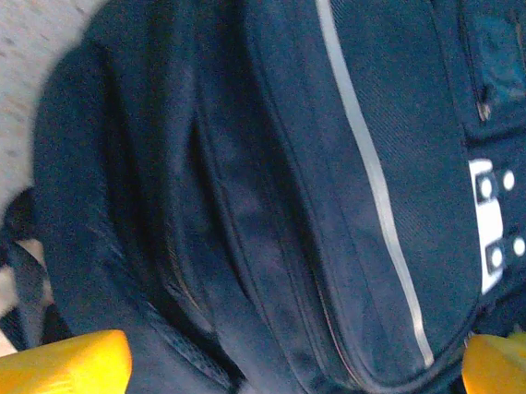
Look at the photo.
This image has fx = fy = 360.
the bag seen at (318, 185) horizontal side vs hand - right
fingertip plane to the bag seen at (318, 185) - 0.094m
the bag seen at (318, 185) above/below tool axis (wrist cam) - up 0.010m
